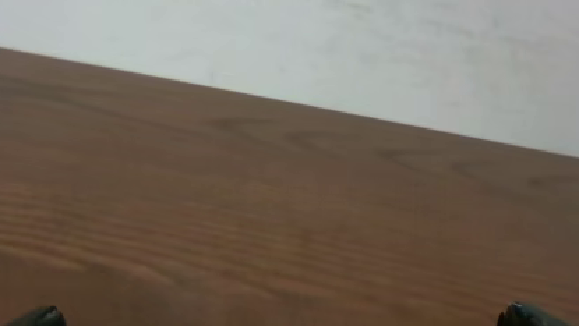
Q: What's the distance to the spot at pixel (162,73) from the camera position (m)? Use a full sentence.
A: In camera coordinates, the spot at pixel (162,73) has a depth of 0.588 metres.
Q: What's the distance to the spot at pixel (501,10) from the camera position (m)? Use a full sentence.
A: In camera coordinates, the spot at pixel (501,10) has a depth of 0.558 metres.
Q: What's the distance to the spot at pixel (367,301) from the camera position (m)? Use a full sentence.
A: In camera coordinates, the spot at pixel (367,301) has a depth of 0.339 metres.
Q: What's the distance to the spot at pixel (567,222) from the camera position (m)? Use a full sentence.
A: In camera coordinates, the spot at pixel (567,222) has a depth of 0.506 metres.
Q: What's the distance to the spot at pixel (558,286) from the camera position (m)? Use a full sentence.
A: In camera coordinates, the spot at pixel (558,286) has a depth of 0.404 metres.
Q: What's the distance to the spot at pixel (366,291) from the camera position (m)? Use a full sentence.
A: In camera coordinates, the spot at pixel (366,291) has a depth of 0.347 metres.
